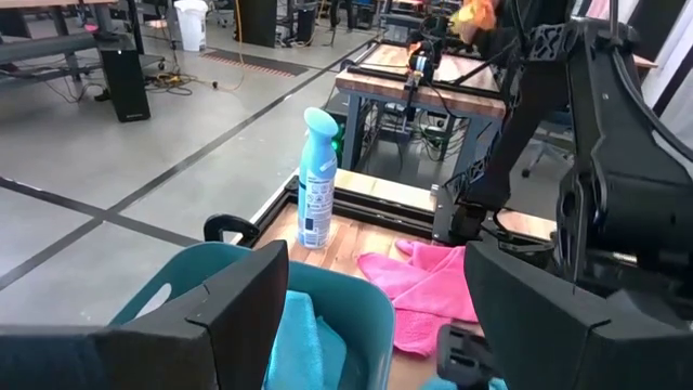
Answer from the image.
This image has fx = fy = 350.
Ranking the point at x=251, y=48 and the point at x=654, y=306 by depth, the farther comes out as the point at x=251, y=48.
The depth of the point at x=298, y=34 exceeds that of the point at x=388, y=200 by 4.86 meters.
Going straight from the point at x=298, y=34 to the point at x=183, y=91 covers 2.64 meters.
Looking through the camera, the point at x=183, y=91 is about 3.68 meters away.
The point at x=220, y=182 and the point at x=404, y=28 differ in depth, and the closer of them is the point at x=220, y=182.
